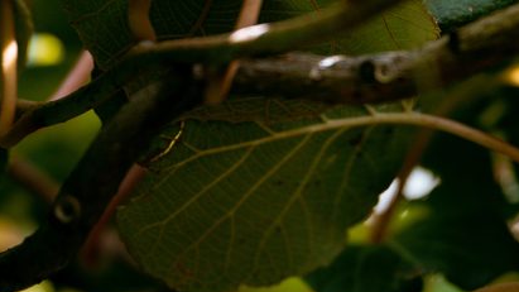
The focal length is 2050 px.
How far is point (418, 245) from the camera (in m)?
0.713
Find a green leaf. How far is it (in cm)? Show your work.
Pixel: (258, 192)
Edge pixels: (125, 240), (412, 132)
Span in the image = sqrt((412 - 125)^2 + (240 - 132)^2) = 307 px
Physical span ≈ 9.5 cm
Distance from the camera = focal length * physical span / span in the image = 2050 * 9.5 / 307 = 63.4 cm
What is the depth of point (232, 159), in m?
0.619
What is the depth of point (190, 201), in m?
0.619
